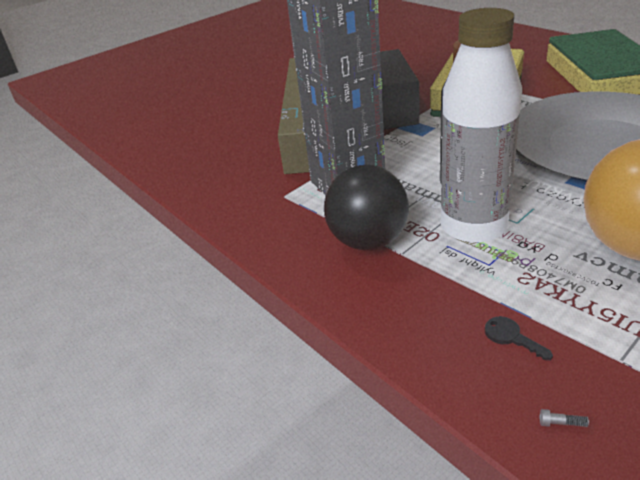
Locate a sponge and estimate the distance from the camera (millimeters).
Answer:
[597,61], 557 millimeters

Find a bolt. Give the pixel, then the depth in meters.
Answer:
(562, 419), 0.282 meters

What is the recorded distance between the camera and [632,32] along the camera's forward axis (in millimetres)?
2614

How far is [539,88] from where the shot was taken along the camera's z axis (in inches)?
23.03

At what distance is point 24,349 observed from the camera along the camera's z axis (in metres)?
1.419

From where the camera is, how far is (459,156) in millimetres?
370

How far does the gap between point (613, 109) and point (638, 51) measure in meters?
0.099

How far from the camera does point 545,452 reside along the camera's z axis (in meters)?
0.276

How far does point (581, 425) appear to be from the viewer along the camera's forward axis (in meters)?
0.282

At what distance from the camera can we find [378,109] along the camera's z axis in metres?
0.419

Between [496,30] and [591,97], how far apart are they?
246mm

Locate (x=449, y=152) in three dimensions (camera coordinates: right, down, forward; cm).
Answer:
(8.1, -5.5, 37.6)

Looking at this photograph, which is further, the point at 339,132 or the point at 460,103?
the point at 339,132

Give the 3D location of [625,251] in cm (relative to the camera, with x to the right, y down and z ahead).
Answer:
(18.1, 0.7, 35.4)

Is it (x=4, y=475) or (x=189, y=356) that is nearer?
(x=4, y=475)

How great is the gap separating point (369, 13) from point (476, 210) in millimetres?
143

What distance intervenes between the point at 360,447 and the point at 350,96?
0.862 meters

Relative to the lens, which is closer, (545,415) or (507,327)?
(545,415)

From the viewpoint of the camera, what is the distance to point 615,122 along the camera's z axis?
1.656 ft
